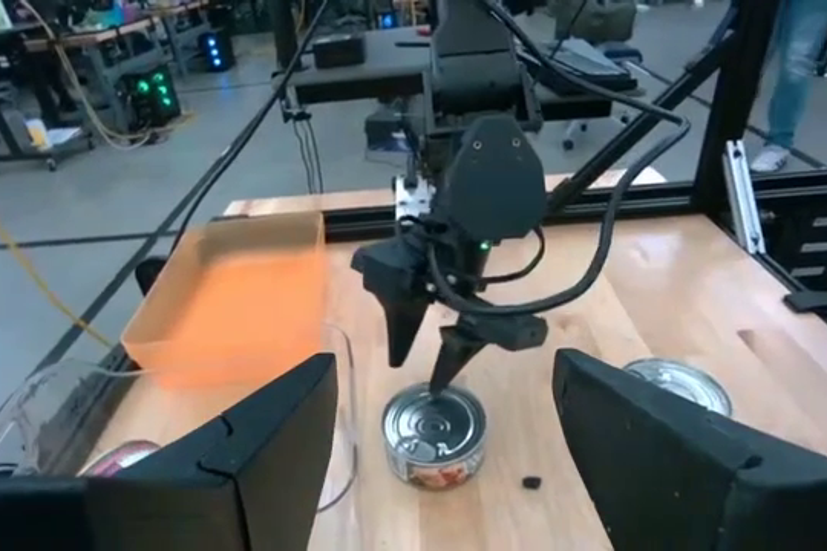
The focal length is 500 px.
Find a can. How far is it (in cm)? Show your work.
Position in the image: (432, 423)
Edges: (383, 432), (484, 441)
Span in the image = sqrt((484 - 383)**2 + (441 - 432)**2) = 101 px
Actual span ~ 7.9 cm
Distance = focal length * actual span / span in the image = 500 * 7.9 / 101 = 39.1 cm
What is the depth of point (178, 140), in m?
4.02
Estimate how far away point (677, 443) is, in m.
0.07
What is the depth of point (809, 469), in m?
0.06
